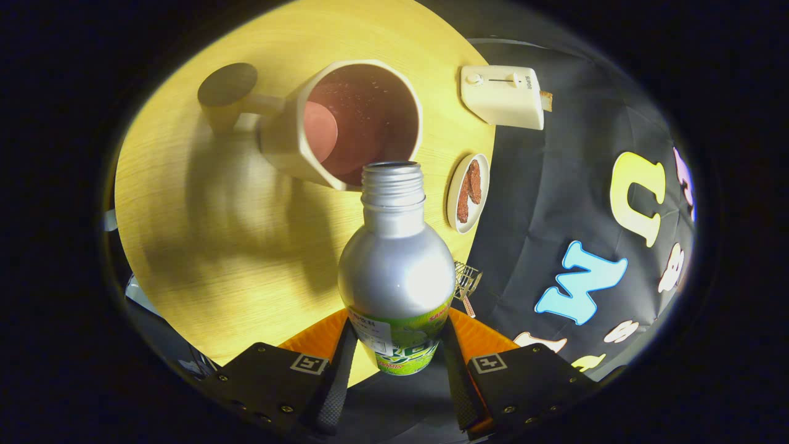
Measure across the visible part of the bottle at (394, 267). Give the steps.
Real size ≈ 5.5 cm
Endpoints: (339, 263), (454, 272)
Size in pixels = sqrt((454 - 339)^2 + (272 - 263)^2) = 115 px
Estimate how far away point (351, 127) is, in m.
0.149
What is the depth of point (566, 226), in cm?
45.9
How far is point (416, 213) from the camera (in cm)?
8.3
